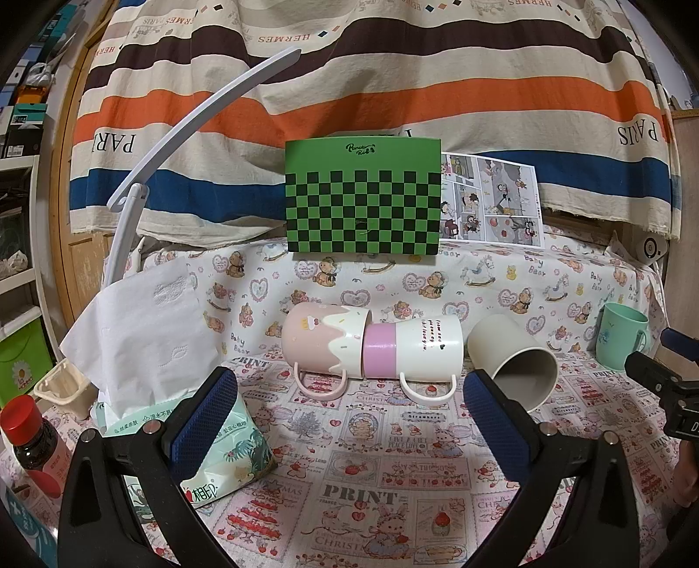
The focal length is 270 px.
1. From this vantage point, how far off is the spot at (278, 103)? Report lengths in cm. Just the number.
31.0
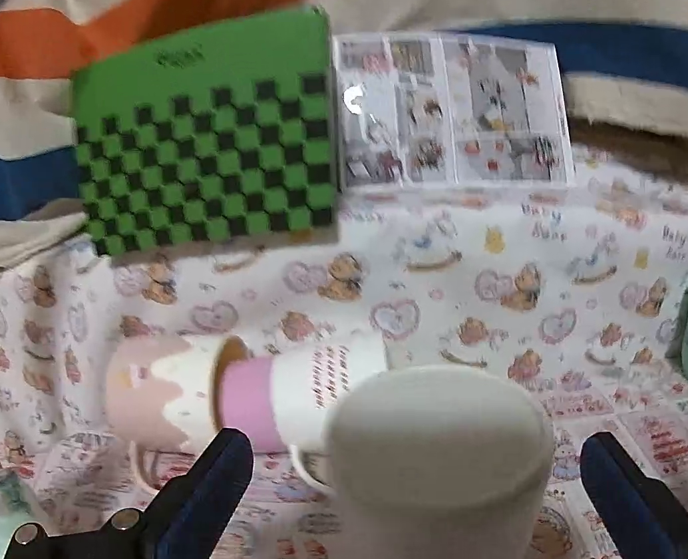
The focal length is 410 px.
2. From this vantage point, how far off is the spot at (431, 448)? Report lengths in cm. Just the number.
11.1
